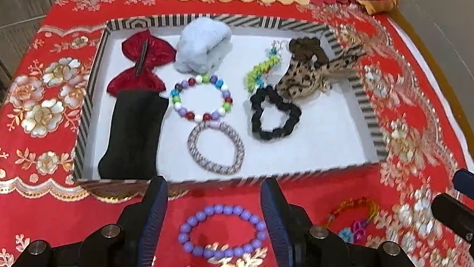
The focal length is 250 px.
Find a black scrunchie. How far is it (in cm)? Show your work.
Location: (265, 93)
Edge pixels: (250, 100), (291, 132)
Size in the image = √((291 - 250)² + (132 - 100)²) = 52 px
Physical size ≈ 5.8 cm
Distance = focal length · physical size / size in the image = 250 · 5.8 / 52 = 27.9 cm
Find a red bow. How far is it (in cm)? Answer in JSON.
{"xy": [150, 52], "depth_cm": 30.8}
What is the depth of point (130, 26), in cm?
32.5
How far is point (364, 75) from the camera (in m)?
0.35
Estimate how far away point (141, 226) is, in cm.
8.2
